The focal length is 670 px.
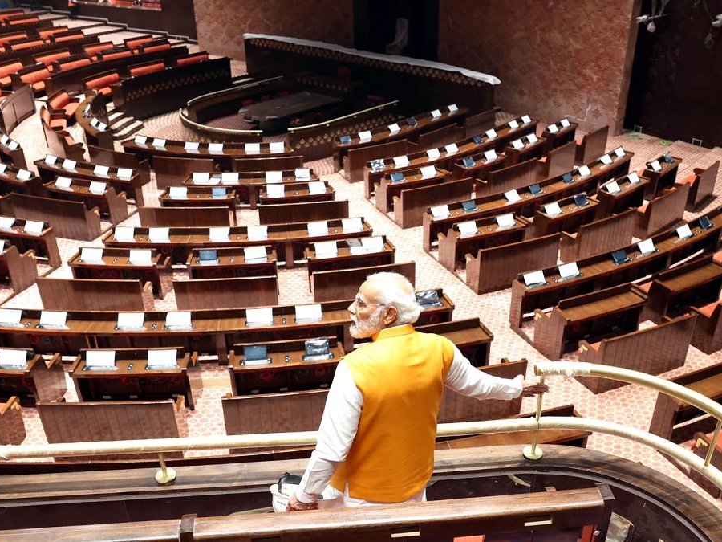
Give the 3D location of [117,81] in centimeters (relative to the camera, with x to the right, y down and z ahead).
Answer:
(-519, -404, 1436)

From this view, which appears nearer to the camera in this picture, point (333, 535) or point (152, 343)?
point (333, 535)

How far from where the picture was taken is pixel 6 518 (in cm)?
240

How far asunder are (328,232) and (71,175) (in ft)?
12.6

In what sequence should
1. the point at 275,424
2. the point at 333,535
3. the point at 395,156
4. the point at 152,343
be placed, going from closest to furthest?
the point at 333,535
the point at 275,424
the point at 152,343
the point at 395,156

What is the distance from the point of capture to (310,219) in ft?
27.0

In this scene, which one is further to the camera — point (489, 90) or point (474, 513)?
point (489, 90)

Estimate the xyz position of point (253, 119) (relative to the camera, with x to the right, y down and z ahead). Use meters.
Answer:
(-2.05, -2.91, 12.88)

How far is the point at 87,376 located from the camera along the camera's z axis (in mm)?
5192

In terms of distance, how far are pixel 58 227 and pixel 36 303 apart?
1633mm

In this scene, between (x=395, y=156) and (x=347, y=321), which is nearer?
(x=347, y=321)

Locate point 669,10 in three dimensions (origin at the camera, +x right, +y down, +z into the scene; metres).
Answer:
(4.86, -4.10, 10.50)

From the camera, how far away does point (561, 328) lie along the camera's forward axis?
5697 mm

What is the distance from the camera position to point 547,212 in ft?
24.4

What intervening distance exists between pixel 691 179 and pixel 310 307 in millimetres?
5766

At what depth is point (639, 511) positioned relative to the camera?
2440 mm

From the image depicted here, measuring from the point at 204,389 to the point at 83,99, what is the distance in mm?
9098

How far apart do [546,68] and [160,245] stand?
26.7 feet

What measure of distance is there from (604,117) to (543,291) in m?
6.64

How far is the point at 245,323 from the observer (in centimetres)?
583

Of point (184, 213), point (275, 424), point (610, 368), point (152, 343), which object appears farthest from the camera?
point (184, 213)

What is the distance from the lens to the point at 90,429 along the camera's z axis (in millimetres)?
4894

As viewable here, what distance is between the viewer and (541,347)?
6.05 m
